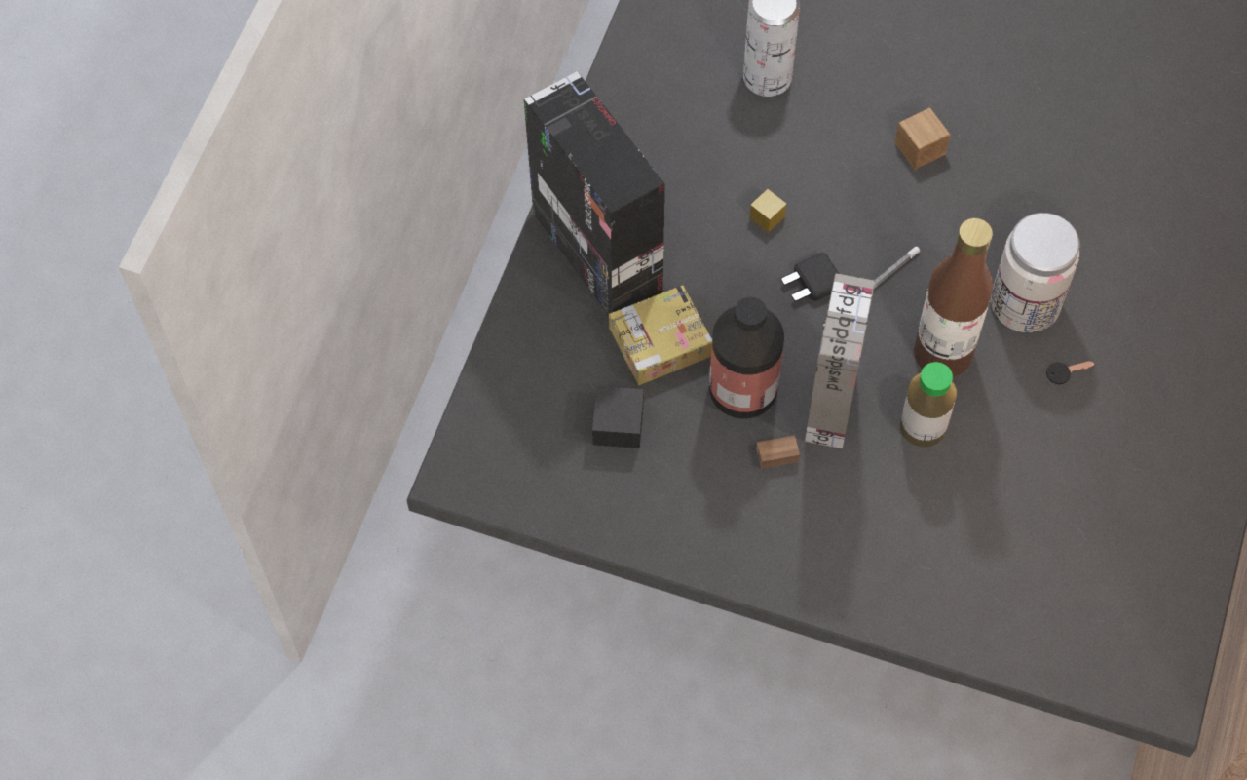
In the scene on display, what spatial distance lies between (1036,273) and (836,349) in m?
0.248

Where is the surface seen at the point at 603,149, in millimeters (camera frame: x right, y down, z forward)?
(-19, -229, 1995)

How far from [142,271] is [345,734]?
3.169 feet

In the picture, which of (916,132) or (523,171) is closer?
(916,132)

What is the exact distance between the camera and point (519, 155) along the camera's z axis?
2.971 metres

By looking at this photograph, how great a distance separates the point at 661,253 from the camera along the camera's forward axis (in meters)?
2.090

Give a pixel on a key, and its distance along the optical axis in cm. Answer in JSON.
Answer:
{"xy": [1064, 371], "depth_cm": 211.3}

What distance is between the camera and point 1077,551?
202.6 cm

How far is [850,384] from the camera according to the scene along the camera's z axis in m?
1.956

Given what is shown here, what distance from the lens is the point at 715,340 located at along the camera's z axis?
2.007 metres

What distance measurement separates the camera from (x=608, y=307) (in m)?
2.135

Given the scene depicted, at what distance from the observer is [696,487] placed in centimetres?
206.0

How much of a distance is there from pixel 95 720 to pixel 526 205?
91.5 cm

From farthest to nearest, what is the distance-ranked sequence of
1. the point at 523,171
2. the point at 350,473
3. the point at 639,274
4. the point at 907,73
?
the point at 523,171 > the point at 350,473 > the point at 907,73 > the point at 639,274

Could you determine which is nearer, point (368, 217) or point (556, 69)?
point (368, 217)

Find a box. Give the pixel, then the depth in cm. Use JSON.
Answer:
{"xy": [839, 360], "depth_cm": 192.0}

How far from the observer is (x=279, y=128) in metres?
2.003

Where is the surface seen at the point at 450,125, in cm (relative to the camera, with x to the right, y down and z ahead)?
(-21.3, -32.6, 257.9)

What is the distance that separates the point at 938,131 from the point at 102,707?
4.116ft
